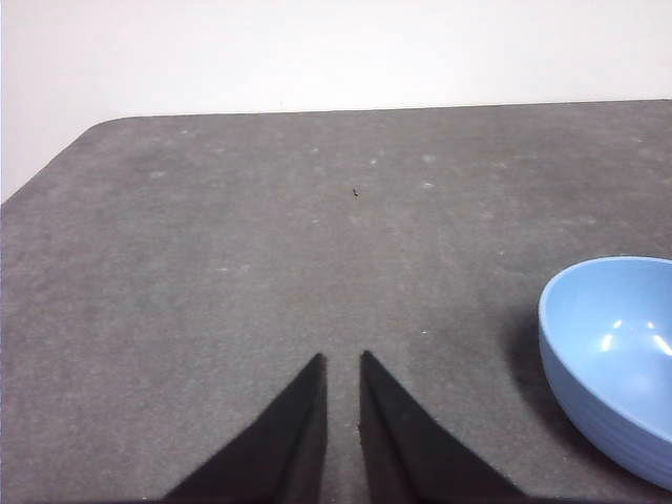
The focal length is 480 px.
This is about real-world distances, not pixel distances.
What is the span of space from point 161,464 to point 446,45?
624mm

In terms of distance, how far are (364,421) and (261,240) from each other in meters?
0.305

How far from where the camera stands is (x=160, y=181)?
50.3 cm

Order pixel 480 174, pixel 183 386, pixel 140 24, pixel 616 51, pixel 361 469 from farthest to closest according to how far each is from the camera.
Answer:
pixel 616 51 → pixel 140 24 → pixel 480 174 → pixel 183 386 → pixel 361 469

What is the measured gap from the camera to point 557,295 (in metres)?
0.263

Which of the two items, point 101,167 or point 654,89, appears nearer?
point 101,167

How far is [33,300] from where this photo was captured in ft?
1.110

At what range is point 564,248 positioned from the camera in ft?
1.272

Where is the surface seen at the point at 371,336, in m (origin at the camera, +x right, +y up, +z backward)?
(0.017, -0.054, -0.304)

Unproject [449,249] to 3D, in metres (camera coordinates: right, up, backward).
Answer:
(0.086, 0.003, -0.388)

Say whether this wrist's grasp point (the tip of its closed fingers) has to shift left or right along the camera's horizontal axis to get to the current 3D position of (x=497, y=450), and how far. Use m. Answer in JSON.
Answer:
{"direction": "right", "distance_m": 0.074}

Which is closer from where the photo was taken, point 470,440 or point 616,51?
point 470,440

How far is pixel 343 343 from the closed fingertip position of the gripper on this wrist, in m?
0.178

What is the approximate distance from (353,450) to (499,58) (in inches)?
24.21

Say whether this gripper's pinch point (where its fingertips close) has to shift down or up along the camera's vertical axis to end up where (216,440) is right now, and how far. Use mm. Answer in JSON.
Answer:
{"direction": "down", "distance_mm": 66}

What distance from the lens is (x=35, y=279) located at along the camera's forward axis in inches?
14.14

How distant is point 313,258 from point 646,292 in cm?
22.4

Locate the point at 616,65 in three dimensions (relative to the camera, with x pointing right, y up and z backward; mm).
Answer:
(396, 272, -694)

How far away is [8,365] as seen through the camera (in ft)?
0.942

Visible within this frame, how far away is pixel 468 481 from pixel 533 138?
60.0 centimetres

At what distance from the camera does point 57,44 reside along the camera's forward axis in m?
0.626

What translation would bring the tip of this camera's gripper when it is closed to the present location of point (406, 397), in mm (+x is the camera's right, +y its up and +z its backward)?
(12, 0, 26)

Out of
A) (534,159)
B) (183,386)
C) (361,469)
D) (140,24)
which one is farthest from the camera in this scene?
(140,24)

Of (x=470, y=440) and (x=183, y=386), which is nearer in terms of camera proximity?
(x=470, y=440)

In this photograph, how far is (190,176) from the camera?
511 mm

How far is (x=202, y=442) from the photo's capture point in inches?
9.54

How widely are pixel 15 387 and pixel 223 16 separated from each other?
0.521m
